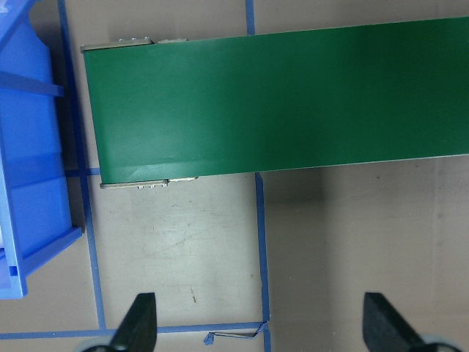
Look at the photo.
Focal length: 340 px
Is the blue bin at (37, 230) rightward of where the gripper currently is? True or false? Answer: false
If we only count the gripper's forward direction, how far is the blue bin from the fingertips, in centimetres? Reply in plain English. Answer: Something like 22.0 cm.
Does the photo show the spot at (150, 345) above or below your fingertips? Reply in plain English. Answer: In the photo, the spot at (150, 345) is below the fingertips.
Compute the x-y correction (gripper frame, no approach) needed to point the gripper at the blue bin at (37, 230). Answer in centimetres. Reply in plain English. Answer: Move the gripper 24.0 cm to the left and 2.8 cm down.
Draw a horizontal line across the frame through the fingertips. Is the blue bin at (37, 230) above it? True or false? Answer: True.
